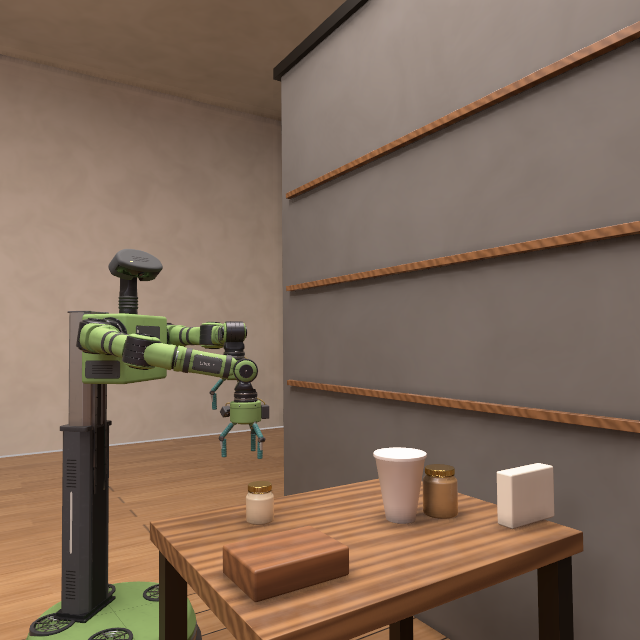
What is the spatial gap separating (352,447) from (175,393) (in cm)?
433.3

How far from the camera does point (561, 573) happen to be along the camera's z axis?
1337 millimetres

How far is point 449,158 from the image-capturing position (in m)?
2.104

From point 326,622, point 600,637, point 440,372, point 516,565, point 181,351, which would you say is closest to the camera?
point 326,622

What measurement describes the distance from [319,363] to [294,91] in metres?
1.611

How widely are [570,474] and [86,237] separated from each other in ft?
18.745

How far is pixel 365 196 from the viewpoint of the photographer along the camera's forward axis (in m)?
2.561

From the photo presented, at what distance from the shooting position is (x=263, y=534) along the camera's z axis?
1359 millimetres

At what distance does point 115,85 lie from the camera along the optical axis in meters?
6.257

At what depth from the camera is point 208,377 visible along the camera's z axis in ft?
22.095

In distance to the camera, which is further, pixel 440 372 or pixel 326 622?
pixel 440 372

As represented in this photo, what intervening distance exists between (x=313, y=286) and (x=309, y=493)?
4.555 ft

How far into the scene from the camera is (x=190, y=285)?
6.653 m

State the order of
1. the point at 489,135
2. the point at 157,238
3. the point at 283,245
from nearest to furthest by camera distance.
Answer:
1. the point at 489,135
2. the point at 283,245
3. the point at 157,238

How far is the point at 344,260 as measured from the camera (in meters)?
2.702

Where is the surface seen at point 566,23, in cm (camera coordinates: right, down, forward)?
(77.7, -93.4, 168.8)

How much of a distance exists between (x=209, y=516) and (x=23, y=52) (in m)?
5.997

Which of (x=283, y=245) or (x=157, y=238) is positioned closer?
(x=283, y=245)

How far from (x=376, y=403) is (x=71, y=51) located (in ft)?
17.414

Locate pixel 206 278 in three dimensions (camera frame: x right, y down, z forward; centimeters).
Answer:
(-143.4, -52.4, 676.8)

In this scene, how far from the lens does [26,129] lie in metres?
5.745

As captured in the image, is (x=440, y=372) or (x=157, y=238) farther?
(x=157, y=238)

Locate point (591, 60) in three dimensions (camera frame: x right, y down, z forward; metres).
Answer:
(0.820, -0.783, 1.617)
